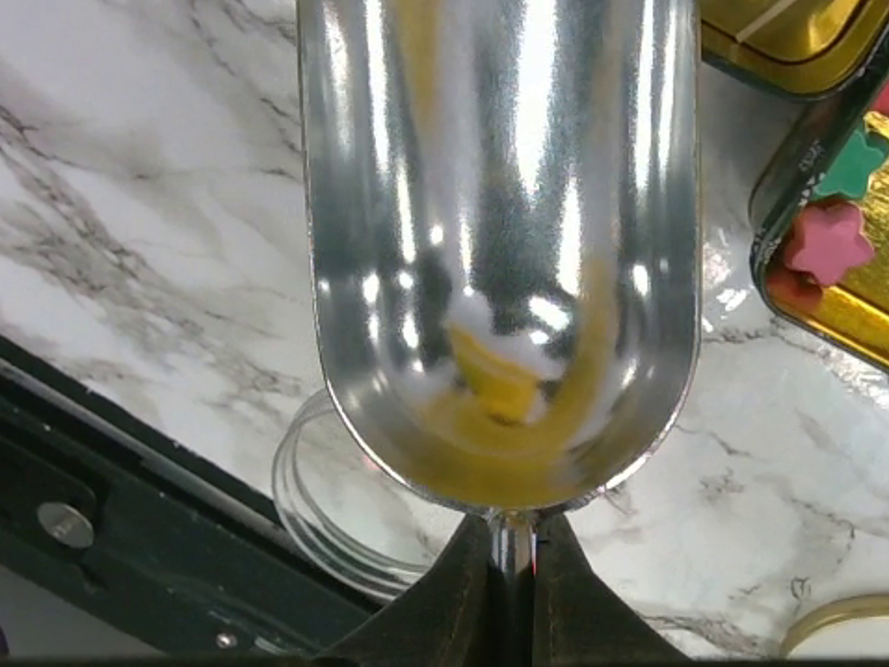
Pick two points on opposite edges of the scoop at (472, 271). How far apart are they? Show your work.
Real size: about 6.0 cm
Endpoints: (315, 273), (698, 270)
Apparent size = sqrt((698 - 315)^2 + (273 - 270)^2) = 383 px
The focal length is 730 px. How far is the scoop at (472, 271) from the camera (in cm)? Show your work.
Distance = focal length * real size / apparent size = 730 * 6.0 / 383 = 11.4 cm
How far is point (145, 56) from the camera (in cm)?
22.8
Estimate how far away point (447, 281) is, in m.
0.111
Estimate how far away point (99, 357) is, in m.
0.305
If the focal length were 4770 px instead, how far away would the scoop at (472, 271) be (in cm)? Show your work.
Distance = focal length * real size / apparent size = 4770 * 6.0 / 383 = 74.7 cm
